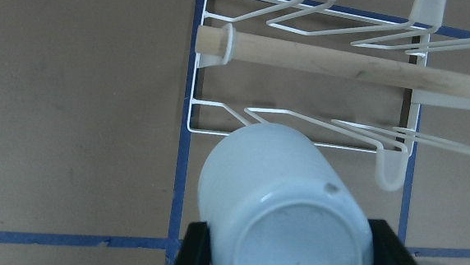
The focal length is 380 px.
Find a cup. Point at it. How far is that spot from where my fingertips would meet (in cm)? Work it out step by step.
Where the fingertips would meet: pixel (286, 239), depth ≈ 16.0 cm
Cup: pixel (292, 233), depth ≈ 13.5 cm
Ahead = object depth - fingertip depth = 13.5 - 16.0 = -2.5 cm
Right of the fingertips ≈ 0.0 cm
Down from the fingertips ≈ -1.1 cm
Total distance = sqrt(ahead^2 + right^2 + down^2) = sqrt((-2.5)^2 + 0.0^2 + (-1.1)^2) = 2.7 cm
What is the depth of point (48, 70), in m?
0.320
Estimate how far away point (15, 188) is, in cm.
31.9
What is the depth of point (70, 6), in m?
0.321
